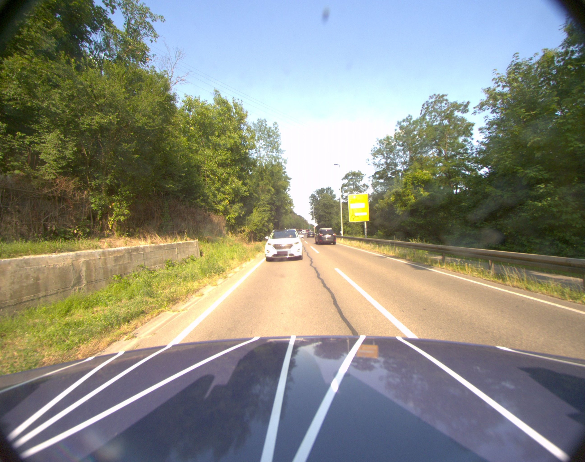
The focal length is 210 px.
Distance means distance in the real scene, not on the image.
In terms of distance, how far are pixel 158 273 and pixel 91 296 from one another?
2.26 m

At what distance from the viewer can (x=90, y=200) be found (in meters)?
6.29

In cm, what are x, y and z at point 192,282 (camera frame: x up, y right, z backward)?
(-155, -321, -654)

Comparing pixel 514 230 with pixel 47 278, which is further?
pixel 514 230

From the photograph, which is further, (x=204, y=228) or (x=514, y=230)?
(x=204, y=228)

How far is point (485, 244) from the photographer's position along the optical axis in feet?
33.7

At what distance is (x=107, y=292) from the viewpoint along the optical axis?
5054mm

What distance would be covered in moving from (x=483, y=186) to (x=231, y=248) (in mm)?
15820

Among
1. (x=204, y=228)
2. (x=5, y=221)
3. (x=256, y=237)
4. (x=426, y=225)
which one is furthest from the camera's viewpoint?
(x=256, y=237)

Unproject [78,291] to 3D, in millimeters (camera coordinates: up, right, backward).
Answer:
(-1263, -4657, -4440)

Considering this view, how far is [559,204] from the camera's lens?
22.7 ft

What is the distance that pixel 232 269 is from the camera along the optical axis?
922cm

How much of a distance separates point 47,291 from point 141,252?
2489 millimetres

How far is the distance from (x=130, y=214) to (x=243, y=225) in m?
13.8

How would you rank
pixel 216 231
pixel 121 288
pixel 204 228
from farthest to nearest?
pixel 216 231, pixel 204 228, pixel 121 288

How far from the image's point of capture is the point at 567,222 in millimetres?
7154

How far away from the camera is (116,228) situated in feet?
25.5

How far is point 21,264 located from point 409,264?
1159 cm

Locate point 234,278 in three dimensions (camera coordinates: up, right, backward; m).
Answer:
(-1.67, -2.18, -7.52)

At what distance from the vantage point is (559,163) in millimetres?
7435

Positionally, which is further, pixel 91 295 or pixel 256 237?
pixel 256 237

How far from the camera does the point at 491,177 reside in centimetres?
1126

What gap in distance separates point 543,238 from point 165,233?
15880 millimetres
